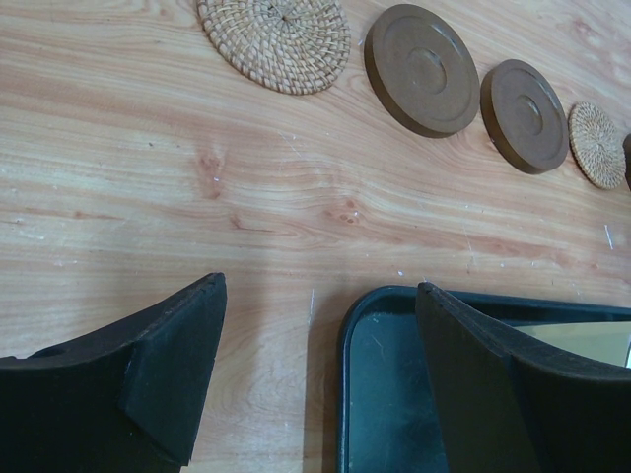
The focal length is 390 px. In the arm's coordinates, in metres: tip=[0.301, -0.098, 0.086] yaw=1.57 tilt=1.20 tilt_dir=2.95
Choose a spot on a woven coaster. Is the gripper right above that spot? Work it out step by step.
Woven coaster: pixel (290, 44)
Spot straight below the gripper: (260, 306)
Offset right in the image ≈ 0.003 m
Offset up in the image ≈ 0.169 m
Image right, in the arm's axes = (cos(yaw), sin(yaw)) = (cos(1.57), sin(1.57)) = (0.001, 1.000)
Image up, in the arm's axes = (-sin(yaw), cos(yaw)) = (-1.000, 0.001)
Move = offset right × image right + offset up × image up = 0.003 × (0.001, 1.000) + 0.169 × (-1.000, 0.001) = (-0.169, 0.003) m
Goal = tip + move = (0.301, -0.098) + (-0.169, 0.003) = (0.132, -0.095) m
Distance to move = √((-0.169)² + 0.003²) = 0.169 m
Lined up (within 0.02 m)? 0.169 ≥ 0.02, so no
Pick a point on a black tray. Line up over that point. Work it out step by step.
Black tray: pixel (388, 431)
Spot straight below the gripper: (260, 306)
Offset right in the image ≈ 0.087 m
Offset up in the image ≈ -0.069 m
Image right, in the arm's axes = (cos(yaw), sin(yaw)) = (cos(1.57), sin(1.57)) = (0.001, 1.000)
Image up, in the arm's axes = (-sin(yaw), cos(yaw)) = (-1.000, 0.001)
Move = offset right × image right + offset up × image up = 0.087 × (0.001, 1.000) + (-0.069) × (-1.000, 0.001) = (0.069, 0.087) m
Goal = tip + move = (0.301, -0.098) + (0.069, 0.087) = (0.370, -0.011) m
Distance to move = √(0.069² + 0.087²) = 0.111 m
Lined up already (within 0.02 m)? 0.111 ≥ 0.02, so no
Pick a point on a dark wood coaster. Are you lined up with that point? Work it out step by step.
Dark wood coaster: pixel (523, 110)
Spot straight below the gripper: (260, 306)
Offset right in the image ≈ 0.231 m
Offset up in the image ≈ 0.194 m
Image right, in the arm's axes = (cos(yaw), sin(yaw)) = (cos(1.57), sin(1.57)) = (0.001, 1.000)
Image up, in the arm's axes = (-sin(yaw), cos(yaw)) = (-1.000, 0.001)
Move = offset right × image right + offset up × image up = 0.231 × (0.001, 1.000) + 0.194 × (-1.000, 0.001) = (-0.194, 0.231) m
Goal = tip + move = (0.301, -0.098) + (-0.194, 0.231) = (0.107, 0.133) m
Distance to move = √((-0.194)² + 0.231²) = 0.302 m
Lined up (within 0.02 m)? 0.302 ≥ 0.02, so no
